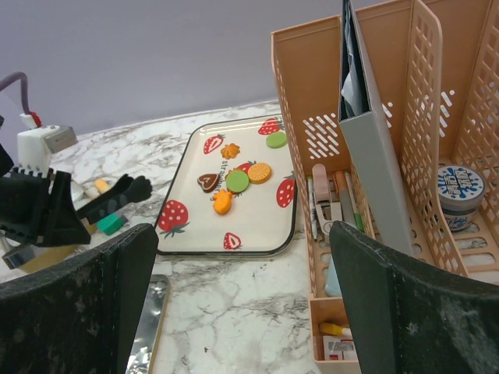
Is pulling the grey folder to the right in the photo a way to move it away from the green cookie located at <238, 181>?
yes
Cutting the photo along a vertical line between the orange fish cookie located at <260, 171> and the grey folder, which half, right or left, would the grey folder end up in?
right
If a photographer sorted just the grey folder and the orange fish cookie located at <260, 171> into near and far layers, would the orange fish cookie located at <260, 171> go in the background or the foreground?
the background
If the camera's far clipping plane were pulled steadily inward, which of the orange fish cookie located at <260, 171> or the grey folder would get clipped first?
the orange fish cookie
